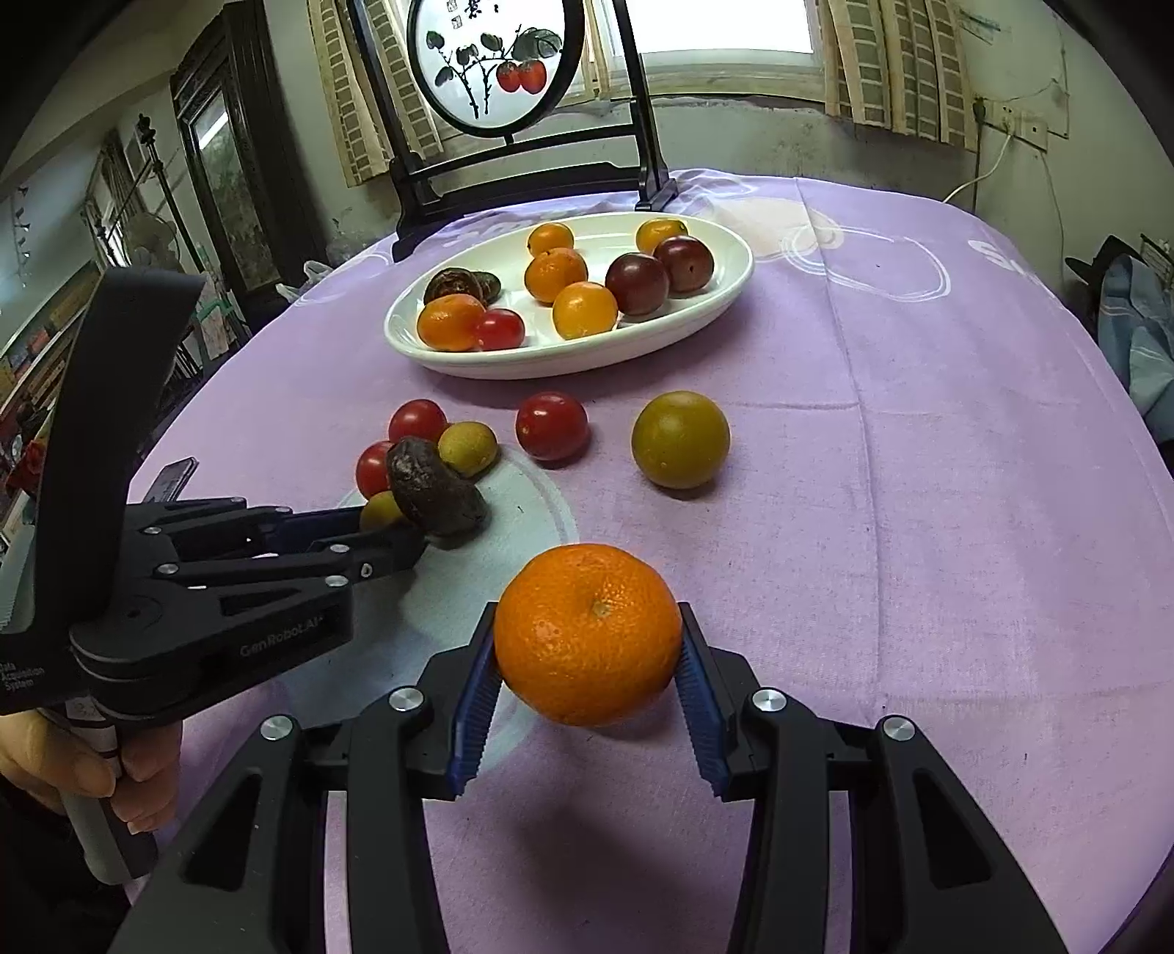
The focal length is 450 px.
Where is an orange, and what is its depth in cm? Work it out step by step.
Position in the image: (588, 624)
Endpoints: (494, 634), (681, 634)
Apparent span = 681 - 494 = 187 px
True span: about 4.3 cm
Distance from the camera = focal length * true span / apparent span = 450 * 4.3 / 187 = 10.3 cm
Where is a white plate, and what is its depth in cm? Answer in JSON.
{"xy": [605, 236], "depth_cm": 35.2}
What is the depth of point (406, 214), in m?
0.504
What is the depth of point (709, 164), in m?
0.837
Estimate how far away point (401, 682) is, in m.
0.147
